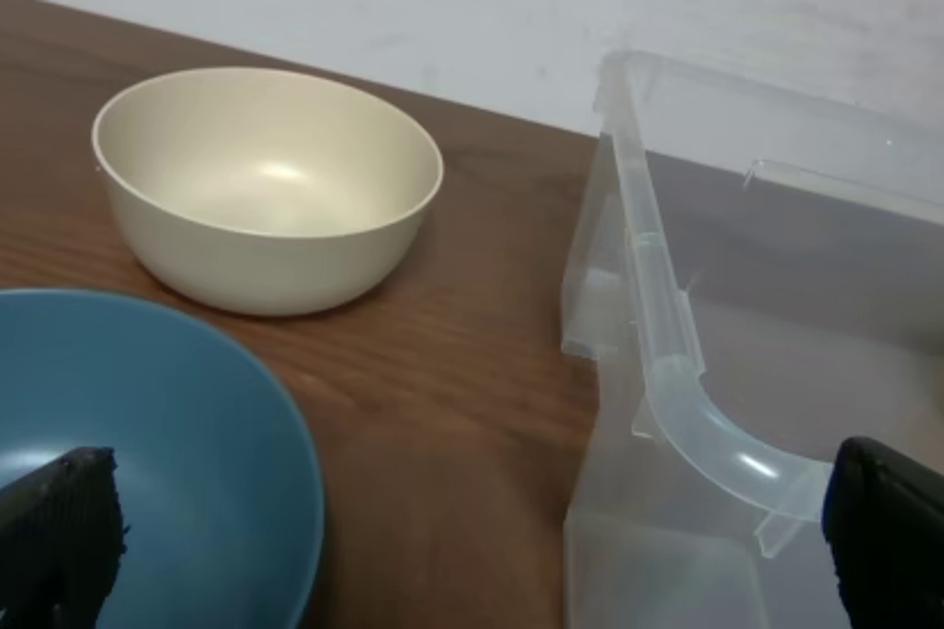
(1) If I jog the gripper right, will it be heading toward the cream bowl near [274, 174]? Yes or no?
Solution: No
(2) Picture the gripper moving 77 centimeters forward the way it points: would its fingertips end up short of the cream bowl near [274, 174]? Yes or no?
Solution: No
